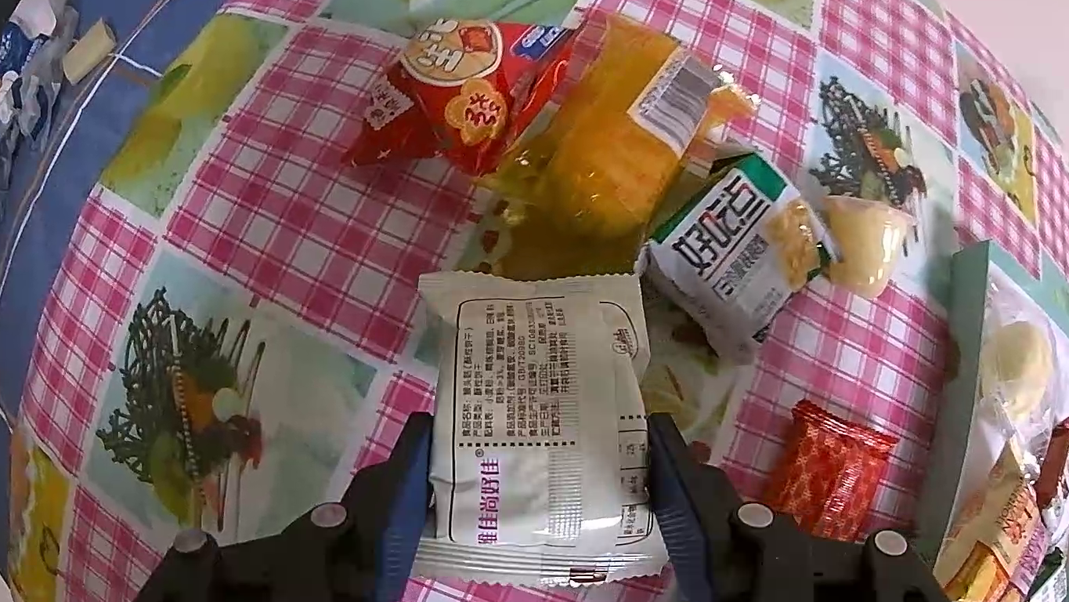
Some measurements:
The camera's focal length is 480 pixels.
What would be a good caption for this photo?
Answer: A gripper picks up a white snack packet from a table of assorted snacks.
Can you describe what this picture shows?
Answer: A gripper holds a white snack packet with printed text above a table with a pink checked cloth, where several other colourful snack packets are lying.
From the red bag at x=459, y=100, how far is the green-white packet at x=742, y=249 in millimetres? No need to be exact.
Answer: 105 mm
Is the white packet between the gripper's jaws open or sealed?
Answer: The white packet looks sealed.
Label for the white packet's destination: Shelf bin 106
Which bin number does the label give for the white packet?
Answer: The label gives shelf bin 106.
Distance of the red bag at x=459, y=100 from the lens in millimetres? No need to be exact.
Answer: 131 mm
